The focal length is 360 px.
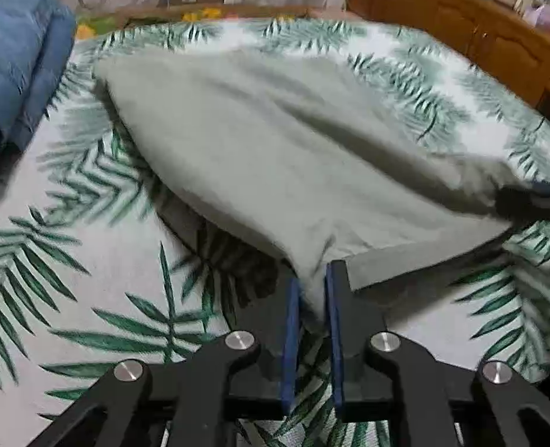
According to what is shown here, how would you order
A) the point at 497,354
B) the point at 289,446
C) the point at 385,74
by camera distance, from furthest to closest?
the point at 385,74 > the point at 497,354 > the point at 289,446

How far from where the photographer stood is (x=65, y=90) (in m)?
0.29

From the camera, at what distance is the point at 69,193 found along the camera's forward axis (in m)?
0.21

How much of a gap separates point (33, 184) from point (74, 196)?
0.04 m

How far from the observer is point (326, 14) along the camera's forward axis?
144.9 centimetres

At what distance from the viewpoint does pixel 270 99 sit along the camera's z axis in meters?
0.25

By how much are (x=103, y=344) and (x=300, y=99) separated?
20.5 centimetres

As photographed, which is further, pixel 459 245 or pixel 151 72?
pixel 151 72

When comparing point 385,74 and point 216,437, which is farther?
point 385,74

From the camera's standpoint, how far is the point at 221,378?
0.07m

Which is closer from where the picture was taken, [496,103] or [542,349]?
[542,349]

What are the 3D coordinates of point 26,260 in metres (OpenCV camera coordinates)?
(-0.142, 0.025, 0.173)

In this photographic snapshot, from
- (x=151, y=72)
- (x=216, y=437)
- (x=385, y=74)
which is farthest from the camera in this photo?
(x=385, y=74)

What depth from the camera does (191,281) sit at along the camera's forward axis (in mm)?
182

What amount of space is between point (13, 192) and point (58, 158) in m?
0.04

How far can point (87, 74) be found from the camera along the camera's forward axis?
316 mm

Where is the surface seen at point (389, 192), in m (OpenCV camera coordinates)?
(0.066, -0.017, 0.202)

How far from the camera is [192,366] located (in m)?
0.07

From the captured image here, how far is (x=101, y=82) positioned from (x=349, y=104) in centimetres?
23.2

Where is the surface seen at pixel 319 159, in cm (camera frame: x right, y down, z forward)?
(2.7, -3.9, 21.8)

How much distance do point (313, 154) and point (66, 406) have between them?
19.4 centimetres

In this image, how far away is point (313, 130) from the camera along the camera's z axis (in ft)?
0.77

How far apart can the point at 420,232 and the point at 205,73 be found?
206 millimetres
